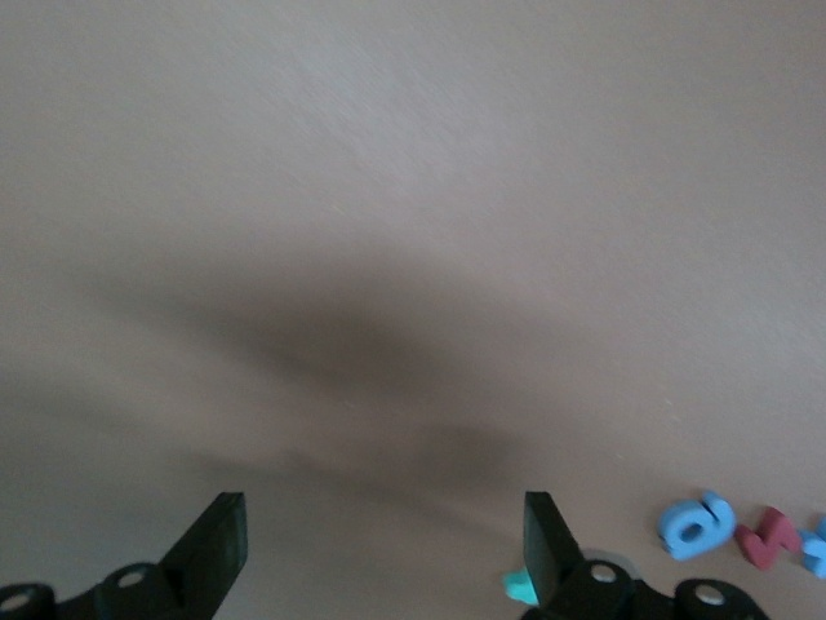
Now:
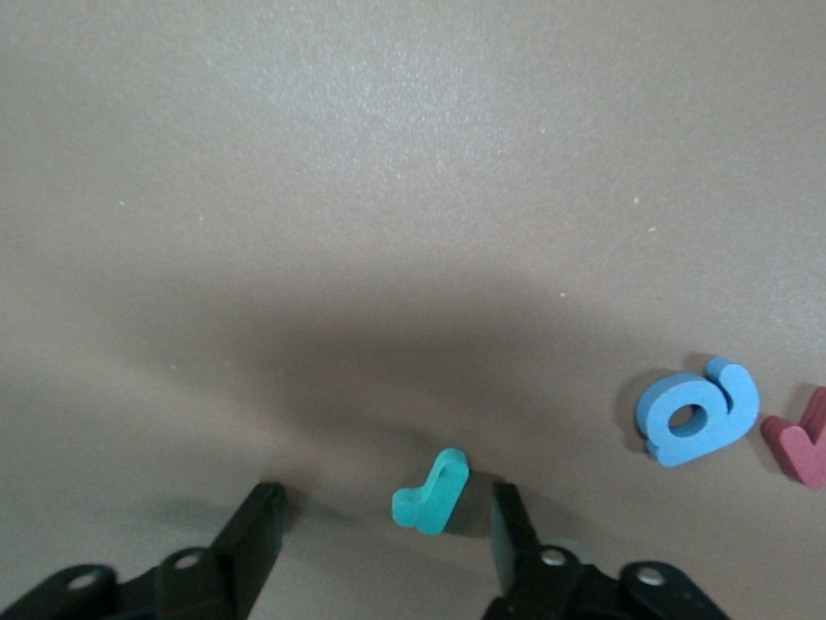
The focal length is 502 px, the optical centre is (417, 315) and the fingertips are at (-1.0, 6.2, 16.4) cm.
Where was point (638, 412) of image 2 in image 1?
[659, 525]
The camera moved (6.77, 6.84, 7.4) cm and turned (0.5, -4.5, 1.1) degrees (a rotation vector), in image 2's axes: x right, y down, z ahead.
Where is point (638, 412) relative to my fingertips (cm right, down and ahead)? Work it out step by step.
Match in image 1: (659, 525)
Lens distortion: small
Corrected for the turn = (659, 525) rotated by (-0.5, 4.5, -1.1) degrees = (715, 534)
Shift in y = 534 - 412 = 122 px
Pixels from centre = 534 - 315 = 219 px
Depth = (focal length * move down - pixels from centre * move ahead) / shift = (502 * 6.84 - 219 * 7.4) / 122 = (3433.68 - 1620.6) / 122 = 1813.08 / 122 = 14.9 cm
Right of the camera = (x - centre x) * depth / focal length = (638 - 417) * 14.9 / 502 = 6.6 cm
Down from the camera = (y - centre y) * depth / focal length = (412 - 315) * 14.9 / 502 = 2.9 cm
Offset = (right, down, depth) - fingertips = (6.6, 2.9, 14.9) - (-1.0, 6.2, 16.4) = (7.6, -3.3, -1.5) cm
Between the fingers? no
